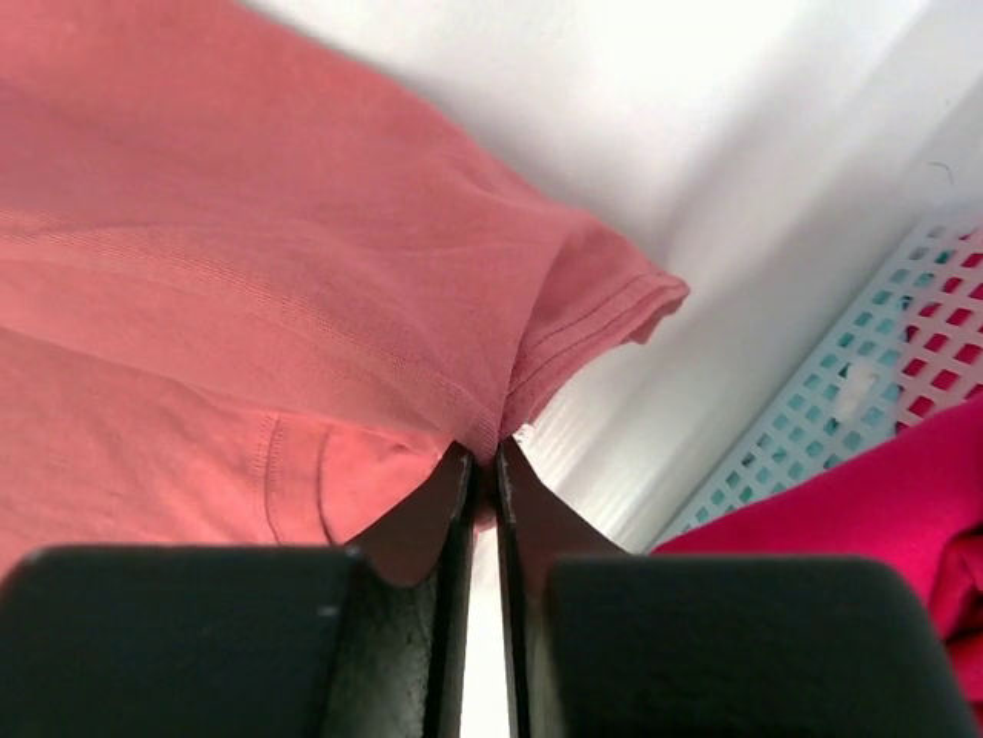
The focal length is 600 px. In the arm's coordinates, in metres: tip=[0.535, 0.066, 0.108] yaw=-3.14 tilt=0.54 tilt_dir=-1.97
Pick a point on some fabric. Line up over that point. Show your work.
Fabric: at (902, 506)
Going straight down, the gripper lands at: (435, 333)
Offset right in the picture ≈ 0.094 m
Offset up in the picture ≈ -0.009 m
Picture right, in the arm's axes = (cos(yaw), sin(yaw)) = (cos(-3.14), sin(-3.14)) = (-1.000, -0.002)
Picture up, in the arm's axes = (-sin(yaw), cos(yaw)) = (0.002, -1.000)
Move = offset right × picture right + offset up × picture up = 0.094 × (-1.000, -0.002) + (-0.009) × (0.002, -1.000) = (-0.094, 0.009) m
New position = tip + move = (0.535, 0.066) + (-0.094, 0.009) = (0.441, 0.075) m
Distance to move = √((-0.094)² + 0.009²) = 0.094 m
Lined up before the move (within 0.02 m)? 0.094 ≥ 0.02, so no
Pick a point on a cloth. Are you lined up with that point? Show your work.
Cloth: at (295, 288)
Going straight down, the gripper lands at: (435, 333)
Offset right in the picture ≈ -0.043 m
Offset up in the picture ≈ 0.034 m
Picture right, in the arm's axes = (cos(yaw), sin(yaw)) = (cos(-3.14), sin(-3.14)) = (-1.000, -0.002)
Picture up, in the arm's axes = (-sin(yaw), cos(yaw)) = (0.002, -1.000)
Move = offset right × picture right + offset up × picture up = -0.043 × (-1.000, -0.002) + 0.034 × (0.002, -1.000) = (0.043, -0.034) m
New position = tip + move = (0.535, 0.066) + (0.043, -0.034) = (0.578, 0.032) m
Distance to move = √(0.043² + (-0.034)²) = 0.055 m
Lined up (within 0.02 m)? 0.055 ≥ 0.02, so no
